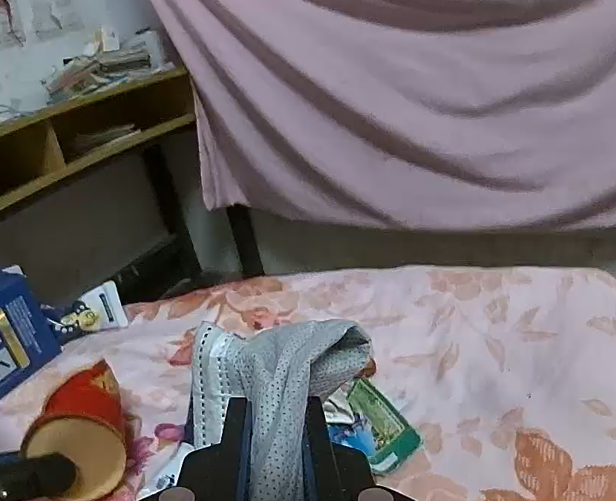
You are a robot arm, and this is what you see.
Please report the distance between the lens and the spot at pixel column 528, row 82. Answer in cm.
83.7 centimetres
What is the distance between the camera and the spot at pixel column 82, row 435? Answer in cm.
17.5 centimetres
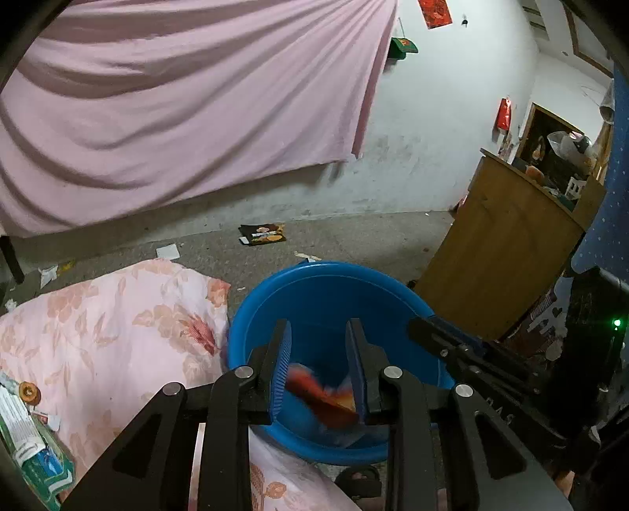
Please report the distance between the lens and the blue basin @ column 334, row 282. Answer in cm.
35.5 centimetres
What is the distance between the camera and the dark snack wrapper @ column 262, row 235? Answer in cm.
113.1 centimetres
